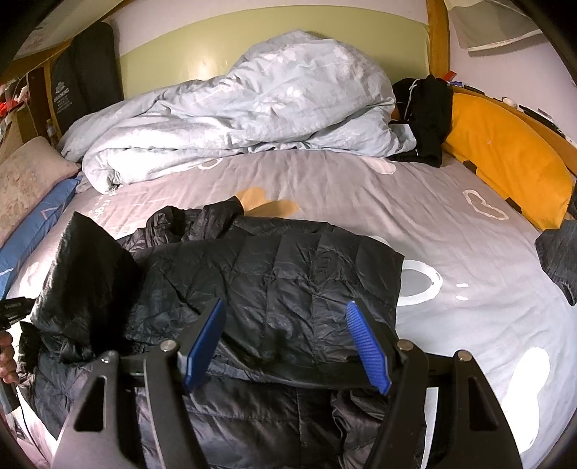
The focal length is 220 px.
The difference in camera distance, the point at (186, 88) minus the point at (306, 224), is 26.9 cm.
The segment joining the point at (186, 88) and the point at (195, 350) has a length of 81.9 cm.
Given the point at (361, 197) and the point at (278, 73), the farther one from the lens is the point at (278, 73).
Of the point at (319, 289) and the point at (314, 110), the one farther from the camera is the point at (314, 110).
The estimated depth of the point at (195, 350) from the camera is 7.0 cm.
